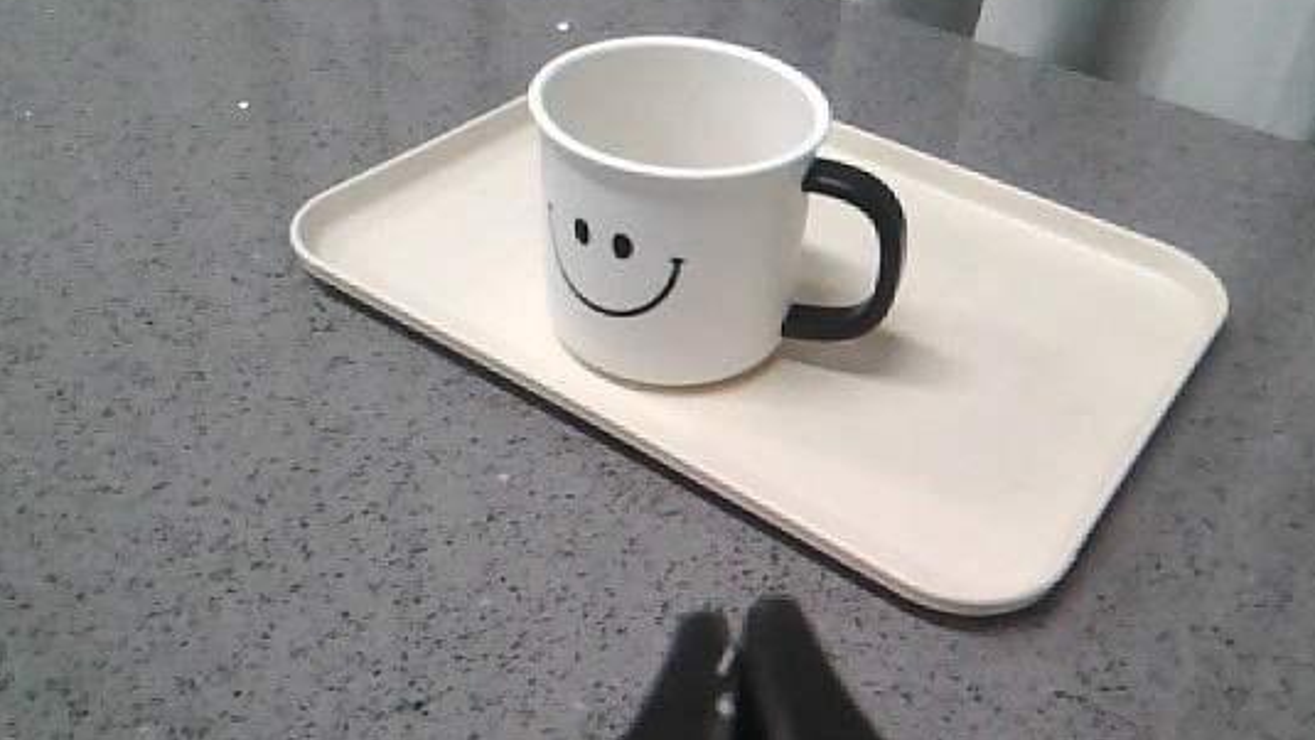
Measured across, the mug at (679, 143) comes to 0.107 m.
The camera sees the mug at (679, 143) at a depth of 0.430 m.
